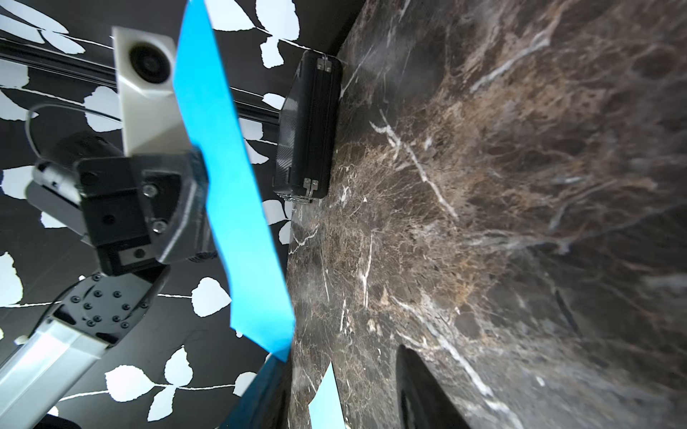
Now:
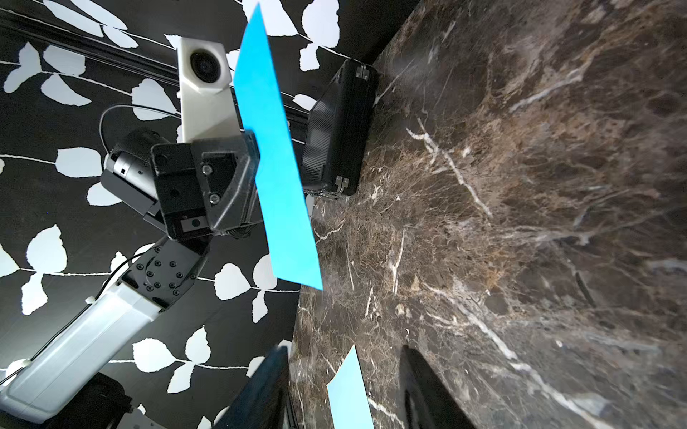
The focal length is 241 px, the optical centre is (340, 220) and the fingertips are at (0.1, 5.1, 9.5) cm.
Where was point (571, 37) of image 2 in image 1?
out of view
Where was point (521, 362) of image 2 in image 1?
[498, 400]
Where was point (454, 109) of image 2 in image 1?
[414, 96]
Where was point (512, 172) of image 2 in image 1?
[477, 164]
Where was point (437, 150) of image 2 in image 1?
[399, 144]
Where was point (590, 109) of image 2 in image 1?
[561, 80]
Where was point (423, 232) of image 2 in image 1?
[389, 238]
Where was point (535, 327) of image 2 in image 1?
[511, 358]
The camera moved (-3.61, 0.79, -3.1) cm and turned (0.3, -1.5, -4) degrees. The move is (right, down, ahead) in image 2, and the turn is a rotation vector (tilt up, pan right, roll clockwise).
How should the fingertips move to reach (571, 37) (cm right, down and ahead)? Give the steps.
In image 1: out of view, so can't triangulate
Depth by eye ≈ 14.8 cm
Right of the camera ≈ 14.3 cm
Down from the camera ≈ -10.5 cm
Offset = (right, down, depth) − fingertips = (14.3, -10.5, 14.8) − (0.1, 5.1, 9.5) = (14.2, -15.6, 5.3) cm
Between the fingers? no
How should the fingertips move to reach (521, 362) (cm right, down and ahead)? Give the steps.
In image 1: (498, 400)
Lens distortion: small
Corrected for the turn = (498, 400) rotated by (-0.3, 1.5, 4) degrees = (494, 416)
Parallax in y = 416 − 362 = 54 px
Pixels from centre = 416 − 220 = 196 px
Depth = (focal length × move down − pixels from centre × move ahead) ÷ parallax = (241 × 0.79 − 196 × (-3.1)) ÷ 54 = (190.39 − (-607.6)) ÷ 54 = 797.99 ÷ 54 = 14.8 cm
Right of the camera ≈ 11.2 cm
Down from the camera ≈ 8.1 cm
Offset = (right, down, depth) − fingertips = (11.2, 8.1, 14.8) − (0.1, 5.1, 9.5) = (11.1, 3.0, 5.3) cm
Between the fingers? no
